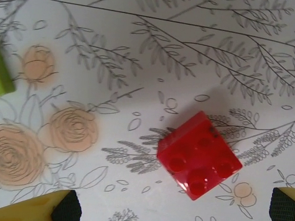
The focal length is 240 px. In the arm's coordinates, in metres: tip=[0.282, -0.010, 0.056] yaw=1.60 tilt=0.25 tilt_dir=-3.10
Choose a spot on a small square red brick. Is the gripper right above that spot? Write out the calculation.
Small square red brick: pixel (199, 153)
Where the gripper would land: (175, 169)
Error right in the image ~ 0.011 m
Error up in the image ~ 0.008 m
Image right, in the arm's axes = (cos(yaw), sin(yaw)) = (cos(1.60), sin(1.60)) = (-0.029, 1.000)
Image up, in the arm's axes = (-sin(yaw), cos(yaw)) = (-1.000, -0.029)
Move = error right * image right + error up * image up = 0.011 * (-0.029, 1.000) + 0.008 * (-1.000, -0.029) = (-0.008, 0.011) m
Goal = tip + move = (0.282, -0.010) + (-0.008, 0.011) = (0.274, 0.001) m
Distance to move = sqrt((-0.008)**2 + 0.011**2) = 0.014 m
Lined up (within 0.02 m)? 0.014 < 0.02, so yes
